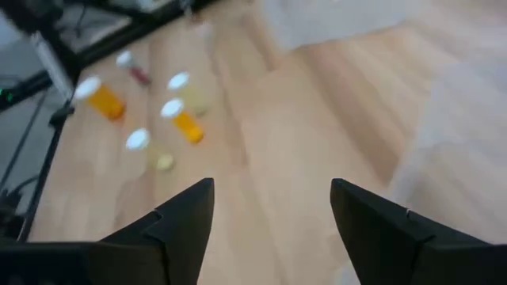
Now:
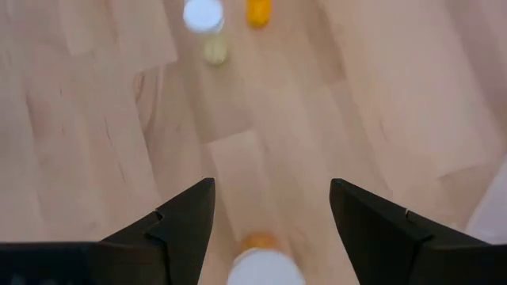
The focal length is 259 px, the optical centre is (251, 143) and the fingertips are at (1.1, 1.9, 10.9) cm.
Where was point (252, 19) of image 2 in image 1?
[190, 139]
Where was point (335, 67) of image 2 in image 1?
[243, 159]
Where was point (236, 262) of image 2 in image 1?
out of view
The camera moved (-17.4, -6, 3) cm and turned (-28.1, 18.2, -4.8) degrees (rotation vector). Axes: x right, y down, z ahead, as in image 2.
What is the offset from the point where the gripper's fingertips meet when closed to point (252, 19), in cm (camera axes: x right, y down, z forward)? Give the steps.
Match in image 1: (190, 139)
Lens distortion: small
Corrected for the turn = (190, 139) rotated by (28.1, -18.2, 4.8) degrees = (79, -26)
Shift in x = 79 - 252 = -173 px
Pixels from centre = 79 - 251 = -172 px
Depth = (focal length × move right - pixels from centre × move ahead) / shift = (259 × (-17.4) - (-172) × 3) / (-173) = (-4506.6 - (-516)) / (-173) = -3990.6 / (-173) = 23.1 cm
Right of the camera = (x - centre x) × depth / focal length = (252 - 251) × 23.1 / 259 = 0.1 cm
Down from the camera = (y - centre y) × depth / focal length = (19 - 143) × 23.1 / 259 = -11.1 cm
From the fingertips = (right, down, depth) - fingertips = (0.1, -11.1, 23.1) - (1.1, 1.9, 10.9) = (-1.0, -13.0, 12.2) cm
Between the fingers? no
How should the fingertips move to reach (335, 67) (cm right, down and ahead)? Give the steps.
Match in image 1: (243, 159)
Lens distortion: small
Corrected for the turn = (243, 159) rotated by (28.1, -18.2, 4.8) degrees = (154, 15)
Shift in x = 154 - 335 = -181 px
Pixels from centre = 154 - 251 = -97 px
Depth = (focal length × move right - pixels from centre × move ahead) / shift = (259 × (-17.4) - (-97) × 3) / (-181) = (-4506.6 - (-291)) / (-181) = -4215.6 / (-181) = 23.3 cm
Right of the camera = (x - centre x) × depth / focal length = (335 - 251) × 23.3 / 259 = 7.6 cm
Down from the camera = (y - centre y) × depth / focal length = (67 - 143) × 23.3 / 259 = -6.8 cm
From the fingertips = (right, down, depth) - fingertips = (7.6, -6.8, 23.3) - (1.1, 1.9, 10.9) = (6.5, -8.7, 12.4) cm
Between the fingers? no
